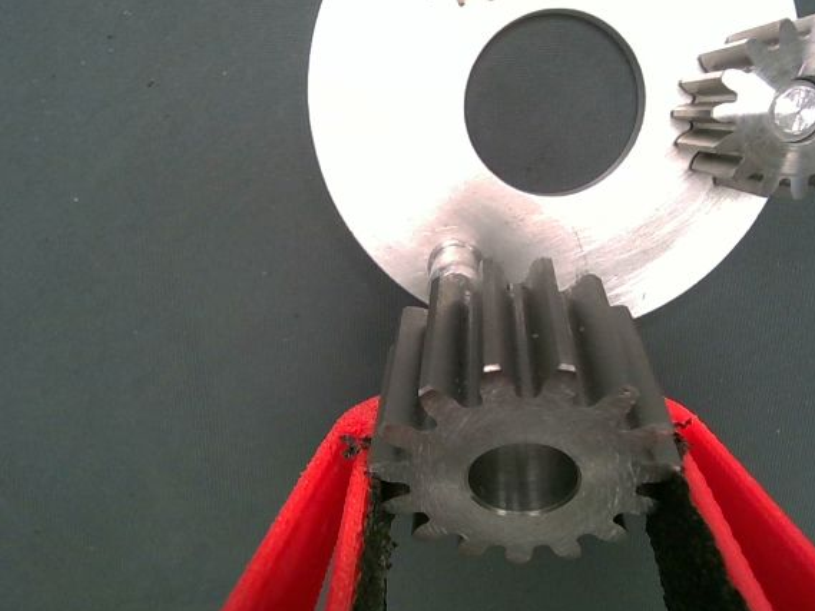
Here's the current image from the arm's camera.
Q1. With respect to the dark toothed gear, where is the silver disc in depth from the camera: closer or farther?
A1. farther

Q2. Is the dark toothed gear less than 80 millimeters wide? (Y/N)
A2. Y

Q3. Horizontally in the image, is the silver disc on the left or the right of the dark toothed gear?
A3. right

Q4. On screen, must the dark toothed gear move down or up to reach the silver disc?
A4. up

